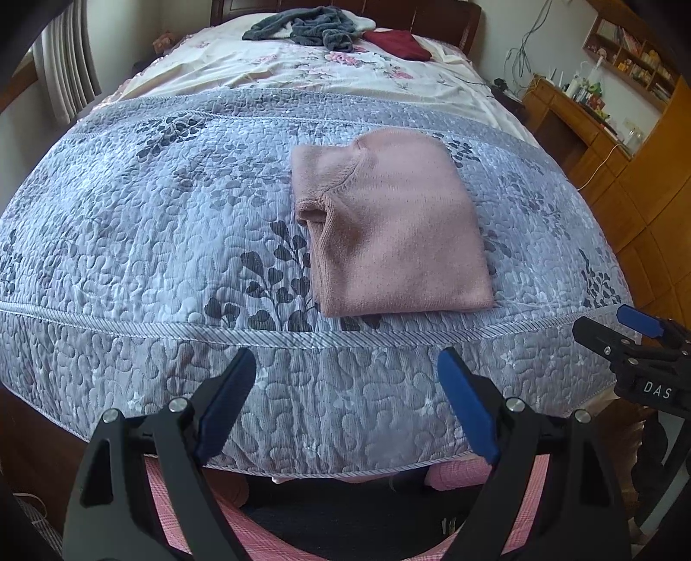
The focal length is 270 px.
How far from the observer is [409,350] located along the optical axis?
0.932 feet

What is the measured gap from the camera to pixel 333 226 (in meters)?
0.268

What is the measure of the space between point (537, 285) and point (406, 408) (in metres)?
0.299

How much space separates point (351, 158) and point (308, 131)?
23.3 cm

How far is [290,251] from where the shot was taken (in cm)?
31.8

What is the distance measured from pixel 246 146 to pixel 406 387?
0.471m

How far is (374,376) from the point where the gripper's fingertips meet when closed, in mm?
151

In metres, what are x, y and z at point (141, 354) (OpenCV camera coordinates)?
(-0.220, 0.076, 0.212)

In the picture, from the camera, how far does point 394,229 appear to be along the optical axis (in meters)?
0.292

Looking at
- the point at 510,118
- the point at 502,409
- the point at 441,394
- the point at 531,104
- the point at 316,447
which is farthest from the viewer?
the point at 531,104

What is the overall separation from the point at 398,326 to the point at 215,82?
817 millimetres

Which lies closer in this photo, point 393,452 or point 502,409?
point 502,409

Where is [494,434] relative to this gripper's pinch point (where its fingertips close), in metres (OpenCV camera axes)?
(0.047, 0.013, -0.066)

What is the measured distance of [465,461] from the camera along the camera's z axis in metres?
0.416

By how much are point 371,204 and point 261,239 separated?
13.9 cm

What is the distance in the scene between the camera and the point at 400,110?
1.940 feet

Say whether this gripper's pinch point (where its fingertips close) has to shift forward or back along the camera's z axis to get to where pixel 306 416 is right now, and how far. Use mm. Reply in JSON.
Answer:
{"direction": "forward", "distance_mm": 108}

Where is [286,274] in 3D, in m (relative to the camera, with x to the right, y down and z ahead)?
(-0.071, -0.011, 0.302)

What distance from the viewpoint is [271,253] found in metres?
0.307

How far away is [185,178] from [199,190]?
1.79 inches

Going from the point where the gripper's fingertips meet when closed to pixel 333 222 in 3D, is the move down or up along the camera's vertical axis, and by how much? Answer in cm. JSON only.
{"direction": "up", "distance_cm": 9.8}

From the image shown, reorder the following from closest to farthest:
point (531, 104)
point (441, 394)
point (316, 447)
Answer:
point (316, 447) < point (441, 394) < point (531, 104)

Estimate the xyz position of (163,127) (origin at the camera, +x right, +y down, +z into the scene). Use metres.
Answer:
(-0.389, -0.333, 0.389)

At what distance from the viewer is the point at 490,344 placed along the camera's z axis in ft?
1.005

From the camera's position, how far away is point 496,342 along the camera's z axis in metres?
0.306

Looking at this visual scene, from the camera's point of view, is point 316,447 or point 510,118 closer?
point 316,447
